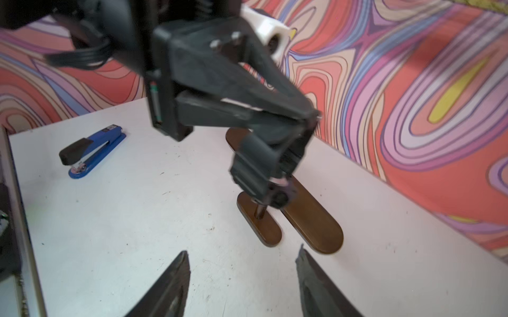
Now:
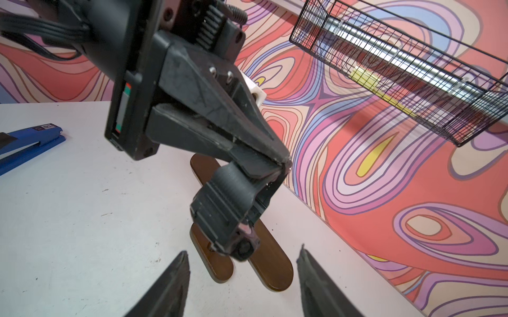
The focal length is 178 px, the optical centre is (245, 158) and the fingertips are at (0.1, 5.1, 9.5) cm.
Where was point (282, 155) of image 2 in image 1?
[300, 111]
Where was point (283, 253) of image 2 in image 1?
[329, 217]
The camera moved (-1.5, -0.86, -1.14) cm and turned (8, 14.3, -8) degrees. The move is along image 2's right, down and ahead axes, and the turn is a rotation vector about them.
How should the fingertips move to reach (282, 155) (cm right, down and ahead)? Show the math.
Match in image 1: (300, 111)
Lens distortion: small
With the camera's turn undone = (300, 111) rotated by (-8, -14.3, 8) degrees = (257, 143)
Disparity in x = 257 - 282 = -25 px
Pixels from centre = 257 - 245 = 12 px
Depth = (focal length * move right - pixels from centre * move ahead) / disparity = (178 * (-1.5) - 12 * (-1.14)) / (-25) = (-267 - (-13.68)) / (-25) = -253.32 / (-25) = 10.1 cm
Right of the camera = (x - centre x) * depth / focal length = (282 - 245) * 10.1 / 178 = 2.1 cm
Down from the camera = (y - centre y) * depth / focal length = (155 - 158) * 10.1 / 178 = -0.2 cm
From the fingertips = (right, down, depth) - fingertips = (2.1, -0.2, 10.1) - (0.1, 5.1, 9.5) = (2.0, -5.3, 0.6) cm
Between the fingers? no
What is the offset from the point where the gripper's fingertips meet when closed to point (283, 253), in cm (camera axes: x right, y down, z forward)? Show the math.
Match in image 1: (329, 217)
Lens distortion: small, but non-square pixels can throw off triangulation
Estimated depth ~ 25.6 cm
Right of the camera ~ 5.5 cm
Down from the camera ~ 12.9 cm
From the fingertips = (right, down, depth) - fingertips = (5.5, 12.9, 25.6) - (0.1, 5.1, 9.5) = (5.4, 7.8, 16.1) cm
Between the fingers? no
